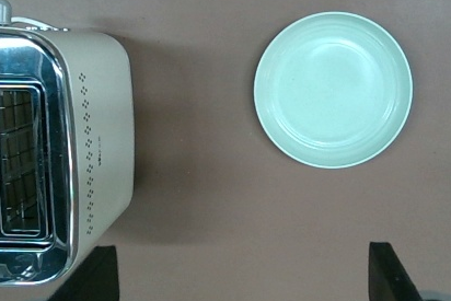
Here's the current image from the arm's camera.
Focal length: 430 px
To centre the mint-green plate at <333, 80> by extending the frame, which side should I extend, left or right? Right
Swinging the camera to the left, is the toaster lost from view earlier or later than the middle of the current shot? Later
